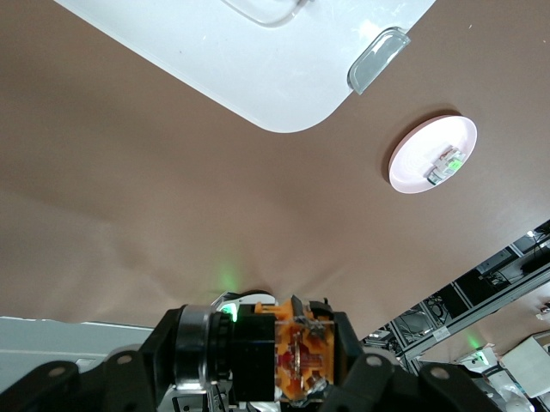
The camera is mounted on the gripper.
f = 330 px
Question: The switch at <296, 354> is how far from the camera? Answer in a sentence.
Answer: I'd say 12.9cm.

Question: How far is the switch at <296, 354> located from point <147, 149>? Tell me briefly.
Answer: roughly 43.3cm

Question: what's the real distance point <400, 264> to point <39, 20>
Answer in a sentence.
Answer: I'd say 95.7cm.

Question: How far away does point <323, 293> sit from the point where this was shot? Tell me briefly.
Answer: Somewhere near 97.1cm.

